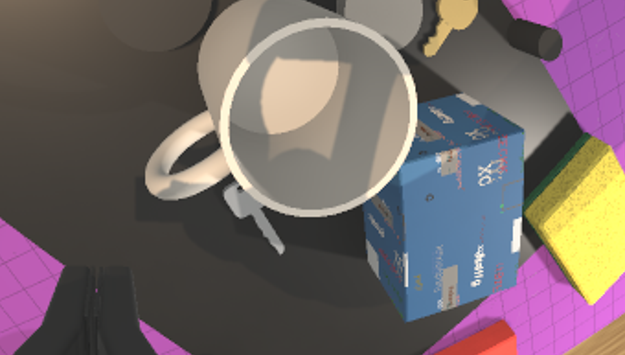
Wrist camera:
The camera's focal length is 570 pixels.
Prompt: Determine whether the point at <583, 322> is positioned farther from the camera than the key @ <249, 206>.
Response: yes

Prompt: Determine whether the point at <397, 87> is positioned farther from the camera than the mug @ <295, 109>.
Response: no

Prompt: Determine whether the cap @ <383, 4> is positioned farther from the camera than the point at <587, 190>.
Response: no

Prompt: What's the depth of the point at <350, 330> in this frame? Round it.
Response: 36 cm

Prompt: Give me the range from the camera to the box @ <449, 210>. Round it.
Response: 26 cm

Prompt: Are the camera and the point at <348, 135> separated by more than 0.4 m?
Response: no

